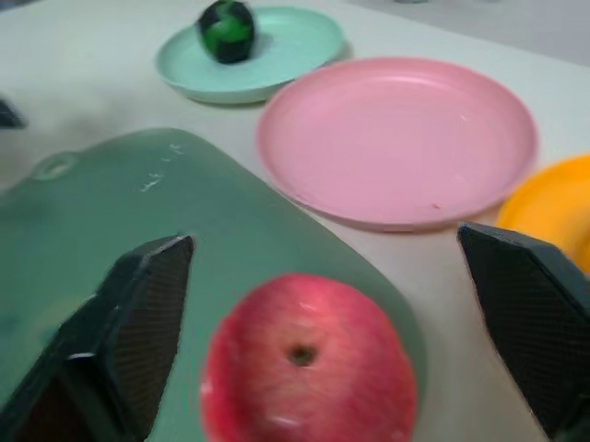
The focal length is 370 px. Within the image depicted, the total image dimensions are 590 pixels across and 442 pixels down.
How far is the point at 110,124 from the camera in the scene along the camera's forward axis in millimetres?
340

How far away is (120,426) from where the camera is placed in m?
0.061

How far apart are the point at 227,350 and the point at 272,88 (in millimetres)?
257

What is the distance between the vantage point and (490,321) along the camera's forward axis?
85 millimetres

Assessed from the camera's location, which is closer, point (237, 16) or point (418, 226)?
point (418, 226)

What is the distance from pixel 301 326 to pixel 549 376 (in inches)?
2.62

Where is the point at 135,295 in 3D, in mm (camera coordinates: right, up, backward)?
(-28, -13, -65)

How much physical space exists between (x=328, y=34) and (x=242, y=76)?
0.344ft

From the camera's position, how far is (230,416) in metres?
0.103

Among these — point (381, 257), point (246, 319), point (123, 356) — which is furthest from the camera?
point (381, 257)

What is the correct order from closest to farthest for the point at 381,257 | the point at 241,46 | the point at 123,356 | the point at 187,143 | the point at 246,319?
the point at 123,356
the point at 246,319
the point at 381,257
the point at 187,143
the point at 241,46

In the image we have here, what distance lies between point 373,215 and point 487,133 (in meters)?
0.112

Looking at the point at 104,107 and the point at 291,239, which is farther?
the point at 104,107

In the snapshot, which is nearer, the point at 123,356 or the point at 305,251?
the point at 123,356

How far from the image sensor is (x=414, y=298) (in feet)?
0.629

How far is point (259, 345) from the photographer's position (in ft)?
0.369

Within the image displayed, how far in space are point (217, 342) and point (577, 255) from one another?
188 millimetres

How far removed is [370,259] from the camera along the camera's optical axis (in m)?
0.213

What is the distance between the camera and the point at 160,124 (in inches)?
13.02

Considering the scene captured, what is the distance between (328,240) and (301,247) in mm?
17

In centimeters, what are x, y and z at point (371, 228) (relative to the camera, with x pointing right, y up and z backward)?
(4.9, -0.5, -22.1)

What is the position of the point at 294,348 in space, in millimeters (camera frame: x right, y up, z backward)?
(1, -40, -112)

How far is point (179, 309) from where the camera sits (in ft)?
0.282
